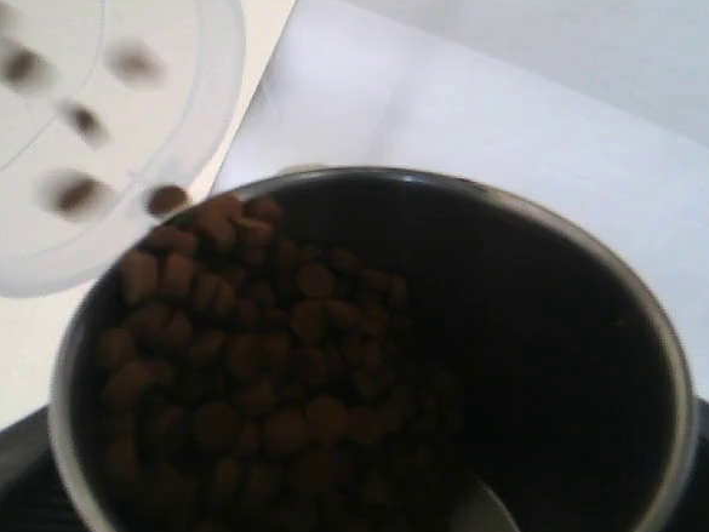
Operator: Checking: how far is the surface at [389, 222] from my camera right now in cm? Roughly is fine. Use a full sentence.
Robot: The camera is separated from the surface at [389, 222] by 12 cm.
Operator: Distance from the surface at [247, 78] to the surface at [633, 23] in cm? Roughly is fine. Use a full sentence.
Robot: Measured in 3D, the distance from the surface at [633, 23] to the surface at [247, 78] is 26 cm.
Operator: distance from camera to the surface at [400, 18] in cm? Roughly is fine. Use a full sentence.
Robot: In camera coordinates, the surface at [400, 18] has a depth of 43 cm.
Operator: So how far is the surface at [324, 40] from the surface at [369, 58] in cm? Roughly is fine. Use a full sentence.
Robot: A string stretched from the surface at [324, 40] to the surface at [369, 58] would measure 4 cm.
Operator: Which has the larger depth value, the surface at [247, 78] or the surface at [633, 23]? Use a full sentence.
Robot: Ranking the surface at [247, 78] and the surface at [633, 23] by depth, the farther comes out as the surface at [247, 78].
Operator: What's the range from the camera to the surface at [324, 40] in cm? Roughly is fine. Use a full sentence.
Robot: The z-distance from the camera to the surface at [324, 40] is 45 cm.
